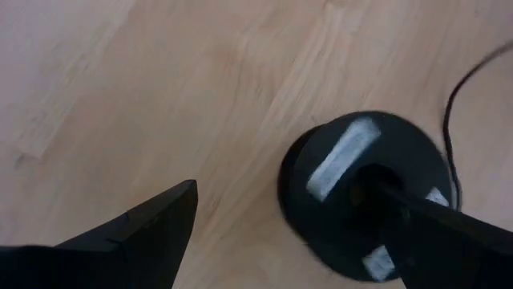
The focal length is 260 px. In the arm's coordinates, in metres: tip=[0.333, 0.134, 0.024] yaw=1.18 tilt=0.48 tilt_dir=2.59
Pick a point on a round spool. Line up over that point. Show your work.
Round spool: at (369, 140)
Going straight down, the gripper lands at: (277, 190)
Gap right in the picture ≈ 0.036 m
Gap up in the picture ≈ 0.021 m
Picture right, in the arm's axes = (cos(yaw), sin(yaw)) = (cos(1.18), sin(1.18)) = (0.381, 0.925)
Picture up, in the arm's axes = (-sin(yaw), cos(yaw)) = (-0.925, 0.381)
Move = gap right × picture right + gap up × picture up = 0.036 × (0.381, 0.925) + 0.021 × (-0.925, 0.381) = (-0.006, 0.041) m
Target = tip + move = (0.333, 0.134) + (-0.006, 0.041) = (0.327, 0.175) m
Distance to move = √((-0.006)² + 0.041²) = 0.041 m
Lined up already (within 0.02 m)? 0.041 ≥ 0.02, so no
